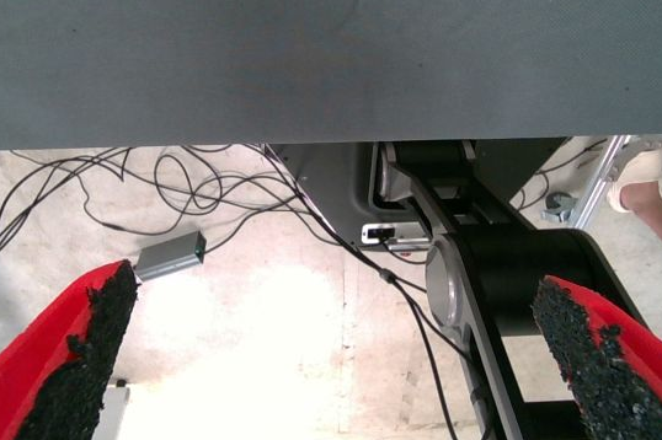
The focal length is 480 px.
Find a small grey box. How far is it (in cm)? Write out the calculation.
Location: (170, 255)
Edge pixels: (166, 241), (175, 271)
Size in pixels = sqrt((175 - 166)^2 + (271 - 241)^2) = 31 px
Actual size: about 9.4 cm
Depth = focal length * actual size / size in pixels = 480 * 9.4 / 31 = 145.5 cm
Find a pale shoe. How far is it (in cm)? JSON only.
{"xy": [639, 173], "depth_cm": 116.5}
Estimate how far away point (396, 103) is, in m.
0.23
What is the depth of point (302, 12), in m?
0.21
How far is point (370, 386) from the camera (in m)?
1.83
